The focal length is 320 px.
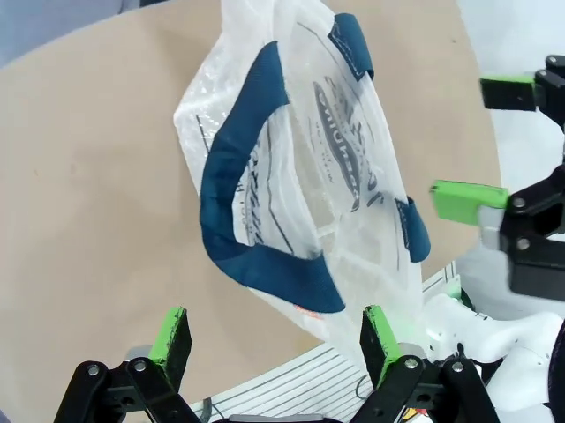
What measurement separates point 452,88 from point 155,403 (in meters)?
0.77

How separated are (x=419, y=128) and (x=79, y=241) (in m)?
0.64

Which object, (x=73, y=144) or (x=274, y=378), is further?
(x=274, y=378)

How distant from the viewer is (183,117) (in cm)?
42.1

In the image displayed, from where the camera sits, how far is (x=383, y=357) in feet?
0.34

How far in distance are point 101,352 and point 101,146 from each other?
316 millimetres

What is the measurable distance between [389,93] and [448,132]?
187 millimetres

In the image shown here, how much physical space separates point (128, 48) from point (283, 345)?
1.815ft

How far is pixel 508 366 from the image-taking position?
0.52 metres

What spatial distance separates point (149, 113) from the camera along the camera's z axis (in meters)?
0.40

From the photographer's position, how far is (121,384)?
0.287ft

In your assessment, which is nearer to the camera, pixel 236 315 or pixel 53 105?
pixel 53 105

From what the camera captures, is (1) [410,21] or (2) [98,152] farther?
(1) [410,21]

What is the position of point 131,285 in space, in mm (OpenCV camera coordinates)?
(-233, 86, 429)

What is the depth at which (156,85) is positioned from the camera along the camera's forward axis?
400 millimetres

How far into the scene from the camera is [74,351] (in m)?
0.40

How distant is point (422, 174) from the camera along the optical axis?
60.9 centimetres

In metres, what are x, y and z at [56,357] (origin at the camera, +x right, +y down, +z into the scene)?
(-0.372, 0.207, 0.386)

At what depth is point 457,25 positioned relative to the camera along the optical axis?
0.60 m

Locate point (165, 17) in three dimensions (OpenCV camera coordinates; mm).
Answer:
(-185, -317, 380)

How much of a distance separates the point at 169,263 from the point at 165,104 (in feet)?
0.76
